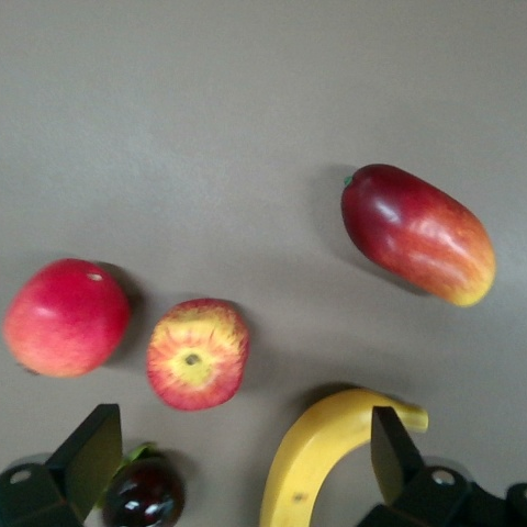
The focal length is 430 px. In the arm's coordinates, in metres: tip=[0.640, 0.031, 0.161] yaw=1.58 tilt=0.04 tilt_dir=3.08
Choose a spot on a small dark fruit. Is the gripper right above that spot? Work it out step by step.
Small dark fruit: pixel (142, 496)
Where the gripper would land: (259, 338)
Error right in the image ~ -0.083 m
Error up in the image ~ -0.102 m
Image right, in the arm's axes = (cos(yaw), sin(yaw)) = (cos(1.58), sin(1.58)) = (-0.009, 1.000)
Image up, in the arm's axes = (-sin(yaw), cos(yaw)) = (-1.000, -0.009)
Move = error right * image right + error up * image up = -0.083 * (-0.009, 1.000) + (-0.102) * (-1.000, -0.009) = (0.103, -0.082) m
Target = tip + move = (0.640, 0.031) + (0.103, -0.082) = (0.743, -0.051) m
Length of the move = sqrt(0.103**2 + (-0.082)**2) = 0.132 m
Lined up (within 0.02 m)? 0.132 >= 0.02, so no
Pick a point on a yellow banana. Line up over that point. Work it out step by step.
Yellow banana: pixel (313, 460)
Where the gripper would land: (259, 338)
Error right in the image ~ 0.037 m
Error up in the image ~ -0.081 m
Image right, in the arm's axes = (cos(yaw), sin(yaw)) = (cos(1.58), sin(1.58)) = (-0.009, 1.000)
Image up, in the arm's axes = (-sin(yaw), cos(yaw)) = (-1.000, -0.009)
Move = error right * image right + error up * image up = 0.037 * (-0.009, 1.000) + (-0.081) * (-1.000, -0.009) = (0.081, 0.038) m
Target = tip + move = (0.640, 0.031) + (0.081, 0.038) = (0.721, 0.069) m
Length of the move = sqrt(0.081**2 + 0.038**2) = 0.089 m
Lined up before the move (within 0.02 m)? 0.089 >= 0.02, so no
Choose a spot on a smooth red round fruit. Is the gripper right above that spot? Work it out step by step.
Smooth red round fruit: pixel (67, 318)
Where the gripper would land: (259, 338)
Error right in the image ~ -0.117 m
Error up in the image ~ 0.028 m
Image right, in the arm's axes = (cos(yaw), sin(yaw)) = (cos(1.58), sin(1.58)) = (-0.009, 1.000)
Image up, in the arm's axes = (-sin(yaw), cos(yaw)) = (-1.000, -0.009)
Move = error right * image right + error up * image up = -0.117 * (-0.009, 1.000) + 0.028 * (-1.000, -0.009) = (-0.027, -0.117) m
Target = tip + move = (0.640, 0.031) + (-0.027, -0.117) = (0.613, -0.086) m
Length of the move = sqrt((-0.027)**2 + (-0.117)**2) = 0.120 m
Lined up (within 0.02 m)? 0.120 >= 0.02, so no
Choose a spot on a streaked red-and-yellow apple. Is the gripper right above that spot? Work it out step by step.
Streaked red-and-yellow apple: pixel (197, 354)
Where the gripper would land: (259, 338)
Error right in the image ~ -0.037 m
Error up in the image ~ 0.004 m
Image right, in the arm's axes = (cos(yaw), sin(yaw)) = (cos(1.58), sin(1.58)) = (-0.009, 1.000)
Image up, in the arm's axes = (-sin(yaw), cos(yaw)) = (-1.000, -0.009)
Move = error right * image right + error up * image up = -0.037 * (-0.009, 1.000) + 0.004 * (-1.000, -0.009) = (-0.004, -0.037) m
Target = tip + move = (0.640, 0.031) + (-0.004, -0.037) = (0.636, -0.006) m
Length of the move = sqrt((-0.004)**2 + (-0.037)**2) = 0.037 m
Lined up (within 0.02 m)? 0.037 >= 0.02, so no
